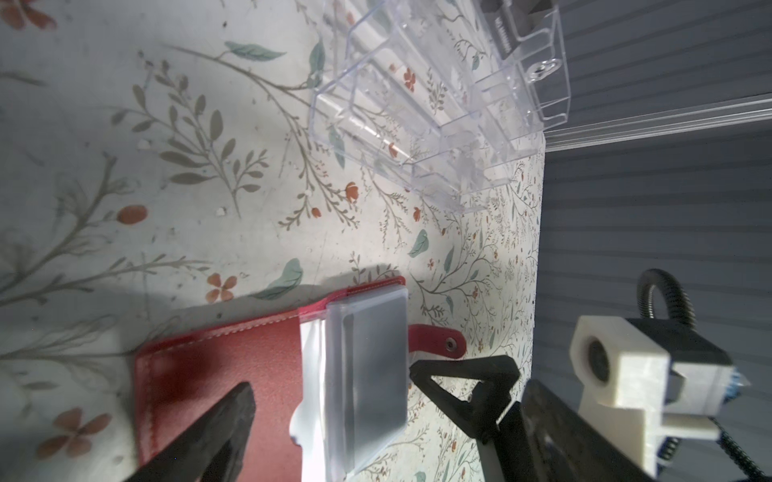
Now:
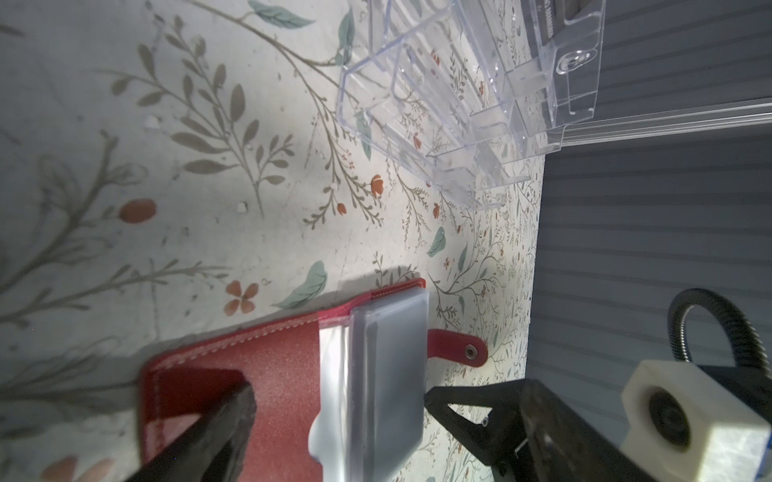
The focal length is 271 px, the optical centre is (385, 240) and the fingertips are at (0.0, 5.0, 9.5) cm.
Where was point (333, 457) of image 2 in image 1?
[313, 440]
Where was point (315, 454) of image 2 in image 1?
[295, 437]
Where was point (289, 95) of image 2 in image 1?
[263, 116]
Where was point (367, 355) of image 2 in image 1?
[344, 344]
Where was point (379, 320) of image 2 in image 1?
[355, 312]
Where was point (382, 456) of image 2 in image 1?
[362, 437]
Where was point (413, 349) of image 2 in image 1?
[392, 340]
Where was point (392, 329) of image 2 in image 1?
[369, 321]
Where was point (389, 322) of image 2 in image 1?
[366, 315]
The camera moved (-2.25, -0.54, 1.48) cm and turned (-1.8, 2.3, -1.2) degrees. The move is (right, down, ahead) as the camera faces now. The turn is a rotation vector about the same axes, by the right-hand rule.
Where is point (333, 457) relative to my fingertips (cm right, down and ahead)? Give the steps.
In image 1: (313, 440)
Lens distortion: small
Corrected for the turn = (313, 440) rotated by (1.8, -2.3, 1.2) degrees = (299, 428)
Parallax in x = 299 − 333 = -34 px
Pixels from centre = 299 − 385 = -86 px
Depth = (focal length × move right − pixels from centre × move ahead) / parallax = (271 × (-2.25) − (-86) × 1.48) / (-34) = (-609.75 − (-127.28)) / (-34) = -482.47 / (-34) = 14.2 cm
Right of the camera ≈ -2.7 cm
Down from the camera ≈ 10.7 cm
Offset = (right, down, depth) − fingertips = (-2.7, 10.7, 14.2) − (0.0, 5.0, 9.5) = (-2.7, 5.7, 4.7) cm
Between the fingers? no
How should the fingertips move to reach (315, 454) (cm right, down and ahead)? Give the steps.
In image 1: (295, 437)
Lens distortion: small
Corrected for the turn = (295, 437) rotated by (1.8, -2.3, 1.2) degrees = (281, 425)
Parallax in x = 281 − 315 = -34 px
Pixels from centre = 281 − 385 = -104 px
Depth = (focal length × move right − pixels from centre × move ahead) / parallax = (271 × (-2.25) − (-104) × 1.48) / (-34) = (-609.75 − (-153.92)) / (-34) = -455.83 / (-34) = 13.4 cm
Right of the camera ≈ -3.5 cm
Down from the camera ≈ 9.9 cm
Offset = (right, down, depth) − fingertips = (-3.5, 9.9, 13.4) − (0.0, 5.0, 9.5) = (-3.5, 4.9, 3.9) cm
Between the fingers? no
